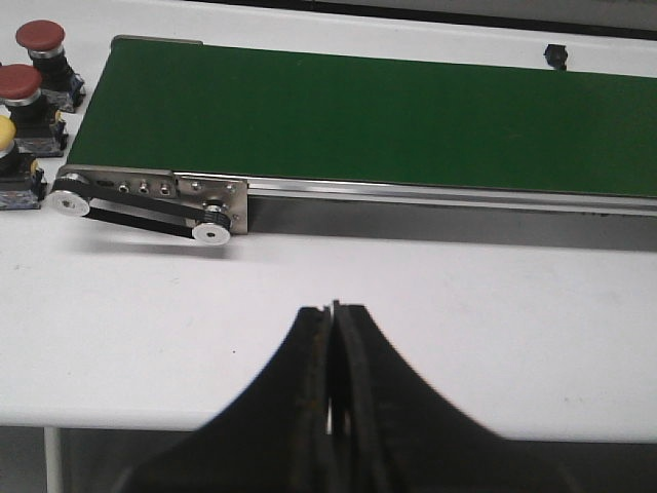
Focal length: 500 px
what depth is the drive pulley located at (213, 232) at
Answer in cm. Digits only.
37.5
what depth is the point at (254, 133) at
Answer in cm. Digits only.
39.2
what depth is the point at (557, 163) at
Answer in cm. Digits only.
40.0
